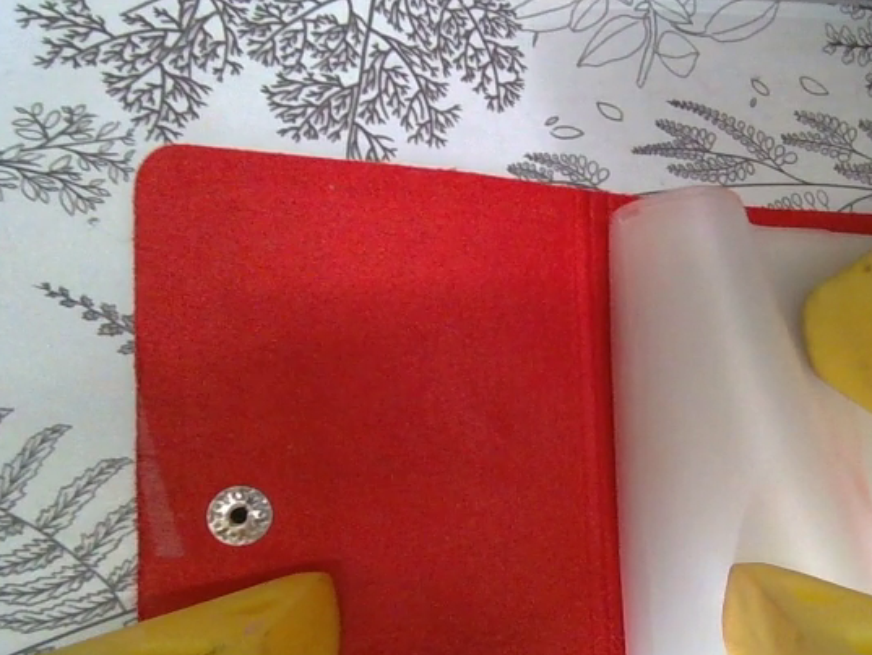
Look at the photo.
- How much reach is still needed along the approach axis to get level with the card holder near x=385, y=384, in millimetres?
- 22mm or so.
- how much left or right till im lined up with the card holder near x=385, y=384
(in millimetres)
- Probably 24mm to the left.
